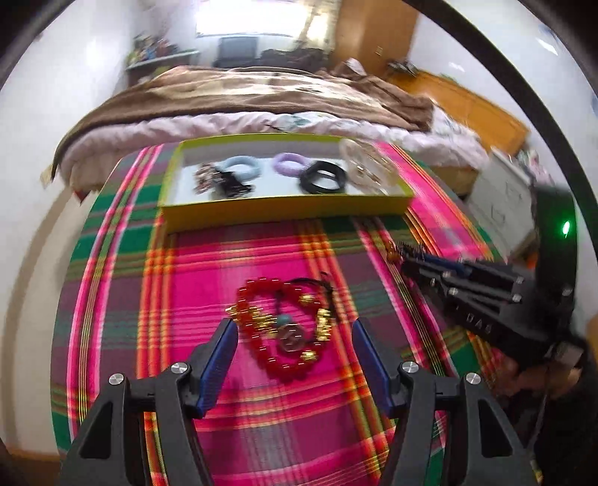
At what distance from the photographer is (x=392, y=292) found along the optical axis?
0.19 m

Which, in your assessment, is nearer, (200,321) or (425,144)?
(200,321)

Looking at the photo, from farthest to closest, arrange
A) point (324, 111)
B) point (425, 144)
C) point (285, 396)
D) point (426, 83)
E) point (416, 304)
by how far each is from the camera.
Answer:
1. point (426, 83)
2. point (425, 144)
3. point (324, 111)
4. point (416, 304)
5. point (285, 396)

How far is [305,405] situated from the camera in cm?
12.8

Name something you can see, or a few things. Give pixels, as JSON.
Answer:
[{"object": "wooden headboard", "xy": [467, 105]}]

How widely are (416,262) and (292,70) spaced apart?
6.737ft

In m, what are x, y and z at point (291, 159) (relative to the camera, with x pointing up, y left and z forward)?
(0.143, 0.007, 0.302)

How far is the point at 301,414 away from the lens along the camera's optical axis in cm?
12.4

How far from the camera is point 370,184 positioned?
0.922 feet

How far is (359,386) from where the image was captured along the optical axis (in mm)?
140

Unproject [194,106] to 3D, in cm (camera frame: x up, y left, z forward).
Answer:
(49.5, 32.5, 55.9)

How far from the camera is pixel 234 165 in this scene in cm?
27.8

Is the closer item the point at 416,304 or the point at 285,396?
the point at 285,396

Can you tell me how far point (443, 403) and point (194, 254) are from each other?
0.20 m

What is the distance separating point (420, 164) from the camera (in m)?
0.40

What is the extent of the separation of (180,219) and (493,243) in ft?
1.47

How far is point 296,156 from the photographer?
0.984 ft

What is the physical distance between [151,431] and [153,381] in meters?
0.08
